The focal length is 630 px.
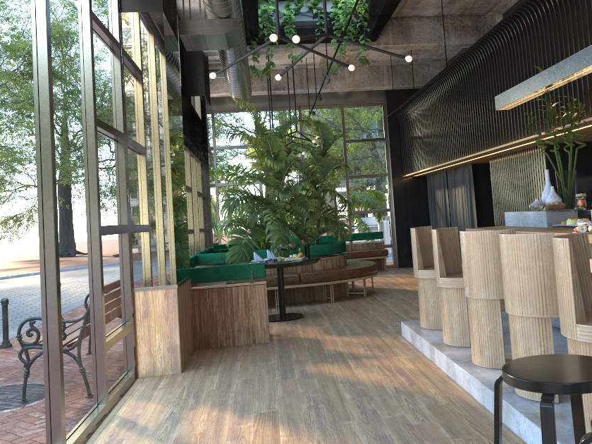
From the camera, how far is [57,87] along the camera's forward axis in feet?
13.4

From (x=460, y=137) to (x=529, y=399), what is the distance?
21.8 ft

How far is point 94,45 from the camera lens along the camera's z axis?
16.6 feet

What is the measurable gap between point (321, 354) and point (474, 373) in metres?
1.98

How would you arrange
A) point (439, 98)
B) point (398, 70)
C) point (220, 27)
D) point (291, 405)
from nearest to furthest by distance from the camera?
1. point (291, 405)
2. point (220, 27)
3. point (439, 98)
4. point (398, 70)

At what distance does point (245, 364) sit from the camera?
19.3 ft

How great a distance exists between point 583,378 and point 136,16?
502 centimetres

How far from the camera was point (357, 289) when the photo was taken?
10.8 meters

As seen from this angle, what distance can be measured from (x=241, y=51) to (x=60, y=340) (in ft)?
17.7

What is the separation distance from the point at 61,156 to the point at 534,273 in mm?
3013

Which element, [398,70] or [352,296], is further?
[398,70]

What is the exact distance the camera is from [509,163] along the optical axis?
29.8 ft

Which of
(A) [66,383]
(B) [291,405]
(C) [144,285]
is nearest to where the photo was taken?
(A) [66,383]

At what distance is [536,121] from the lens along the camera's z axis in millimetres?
6895

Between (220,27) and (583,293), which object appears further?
(220,27)

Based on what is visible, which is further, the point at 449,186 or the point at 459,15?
the point at 449,186

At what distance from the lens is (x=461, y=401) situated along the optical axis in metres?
4.21

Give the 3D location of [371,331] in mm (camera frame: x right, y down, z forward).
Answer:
(835, 1194, 6910)

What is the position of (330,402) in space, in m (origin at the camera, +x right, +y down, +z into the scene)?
(0.25, 1.26, 4.48)

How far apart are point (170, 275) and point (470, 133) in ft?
17.7

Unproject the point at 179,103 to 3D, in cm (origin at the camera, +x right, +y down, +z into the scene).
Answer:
(-121, -124, 660)

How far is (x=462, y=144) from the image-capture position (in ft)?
31.5

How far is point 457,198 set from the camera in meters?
11.7
